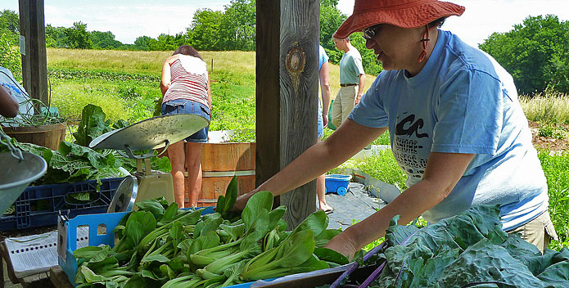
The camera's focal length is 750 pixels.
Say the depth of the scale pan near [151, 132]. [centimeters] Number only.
286

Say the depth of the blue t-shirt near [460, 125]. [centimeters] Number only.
267

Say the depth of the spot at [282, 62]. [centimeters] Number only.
312

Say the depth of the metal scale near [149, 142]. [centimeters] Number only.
291

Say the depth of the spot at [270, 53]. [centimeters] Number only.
314

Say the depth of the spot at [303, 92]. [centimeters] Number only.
319

